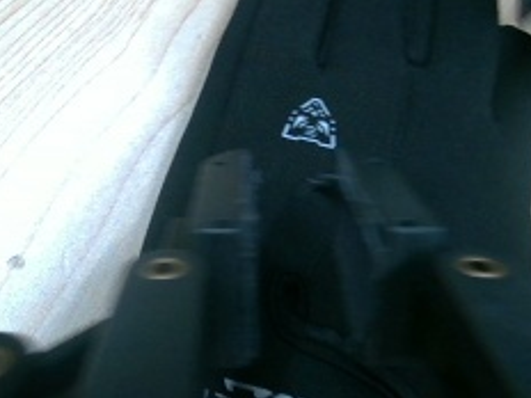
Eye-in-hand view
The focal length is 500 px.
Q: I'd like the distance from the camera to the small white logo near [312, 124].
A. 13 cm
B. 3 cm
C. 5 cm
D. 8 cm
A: A
